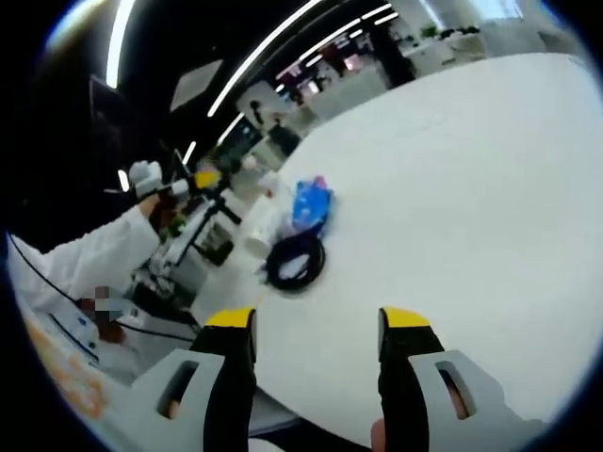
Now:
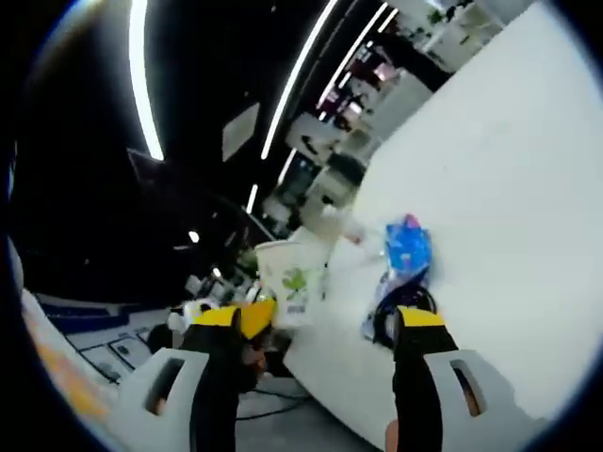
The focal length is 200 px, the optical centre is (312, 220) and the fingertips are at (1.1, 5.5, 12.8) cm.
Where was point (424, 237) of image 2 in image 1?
[327, 197]
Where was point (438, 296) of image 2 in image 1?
[331, 247]
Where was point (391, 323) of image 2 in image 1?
[287, 270]
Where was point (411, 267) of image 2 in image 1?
[307, 220]
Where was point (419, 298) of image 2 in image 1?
[312, 249]
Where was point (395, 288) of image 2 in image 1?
[288, 236]
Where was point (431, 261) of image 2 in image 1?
[328, 217]
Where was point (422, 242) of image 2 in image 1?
[324, 200]
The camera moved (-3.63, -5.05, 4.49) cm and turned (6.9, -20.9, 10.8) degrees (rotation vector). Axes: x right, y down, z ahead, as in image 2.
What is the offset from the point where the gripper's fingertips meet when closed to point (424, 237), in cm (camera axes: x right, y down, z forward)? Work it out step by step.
In image 1: (327, 197)
Lens distortion: too large to triangulate
Depth by eye: about 31.2 cm
Right of the camera: about 19.7 cm
Down from the camera: about 3.1 cm
From the fingertips = (right, down, depth) - fingertips = (19.7, 3.1, 31.2) - (1.1, 5.5, 12.8) = (18.6, -2.4, 18.4) cm
Between the fingers? no
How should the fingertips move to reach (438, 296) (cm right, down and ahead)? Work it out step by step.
In image 1: (331, 247)
Lens distortion: too large to triangulate
Depth by eye: about 24.7 cm
Right of the camera: about 19.4 cm
Down from the camera: about 11.8 cm
From the fingertips = (right, down, depth) - fingertips = (19.4, 11.8, 24.7) - (1.1, 5.5, 12.8) = (18.3, 6.3, 11.9) cm
Between the fingers? no
